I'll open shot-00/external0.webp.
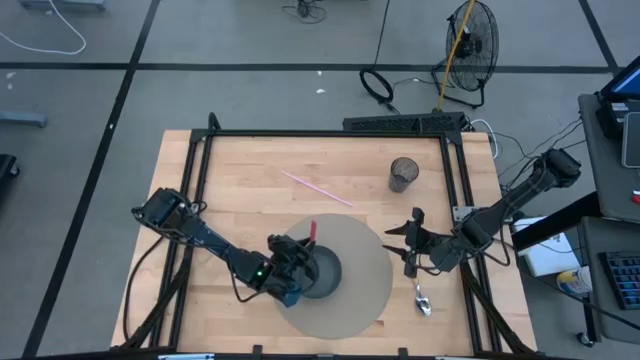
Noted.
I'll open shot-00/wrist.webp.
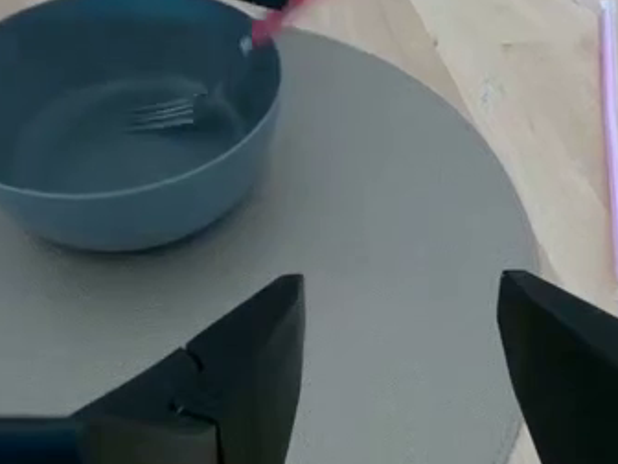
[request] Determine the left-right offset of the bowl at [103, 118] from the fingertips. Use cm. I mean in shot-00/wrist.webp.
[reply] 15 cm to the left
